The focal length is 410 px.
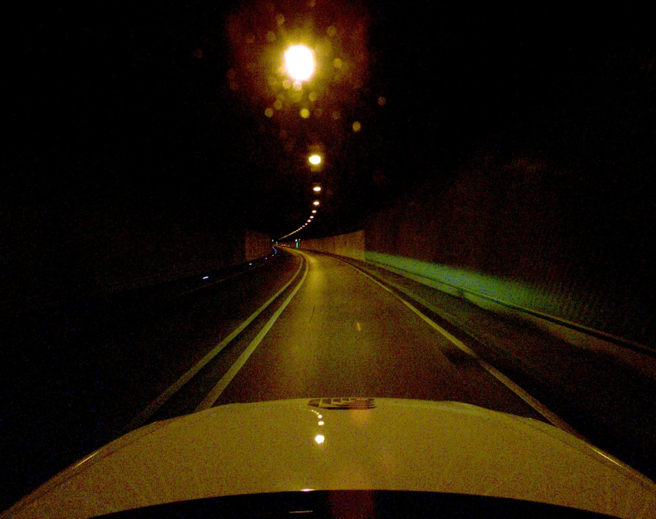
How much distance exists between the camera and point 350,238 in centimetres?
4379

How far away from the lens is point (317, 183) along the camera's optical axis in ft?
69.9

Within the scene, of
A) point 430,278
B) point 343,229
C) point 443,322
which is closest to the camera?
point 443,322

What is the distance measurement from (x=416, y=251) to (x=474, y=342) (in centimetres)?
968

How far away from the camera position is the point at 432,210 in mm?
13237

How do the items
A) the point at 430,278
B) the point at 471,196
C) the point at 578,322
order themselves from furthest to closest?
the point at 430,278, the point at 471,196, the point at 578,322

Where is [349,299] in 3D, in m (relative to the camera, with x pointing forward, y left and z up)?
(11.23, -0.59, -1.07)

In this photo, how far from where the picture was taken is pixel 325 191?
2475 cm

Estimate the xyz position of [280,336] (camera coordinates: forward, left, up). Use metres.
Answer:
(6.84, 0.80, -1.26)

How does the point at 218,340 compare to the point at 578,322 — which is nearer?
the point at 578,322

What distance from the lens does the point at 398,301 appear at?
10.7 metres

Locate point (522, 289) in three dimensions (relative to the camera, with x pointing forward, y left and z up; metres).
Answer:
(6.94, -3.33, -0.51)

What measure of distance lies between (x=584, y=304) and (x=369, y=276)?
46.5 feet

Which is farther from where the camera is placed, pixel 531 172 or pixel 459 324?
pixel 459 324

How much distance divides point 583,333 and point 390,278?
10916 millimetres

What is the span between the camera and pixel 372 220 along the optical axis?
28.3 m

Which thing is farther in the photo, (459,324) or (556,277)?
(459,324)

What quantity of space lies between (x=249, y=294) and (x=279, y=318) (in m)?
4.41

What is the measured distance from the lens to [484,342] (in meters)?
6.08

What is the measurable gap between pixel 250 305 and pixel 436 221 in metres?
6.26

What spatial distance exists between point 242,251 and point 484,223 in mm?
24000

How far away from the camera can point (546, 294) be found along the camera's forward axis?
613 cm

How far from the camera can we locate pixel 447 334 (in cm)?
669
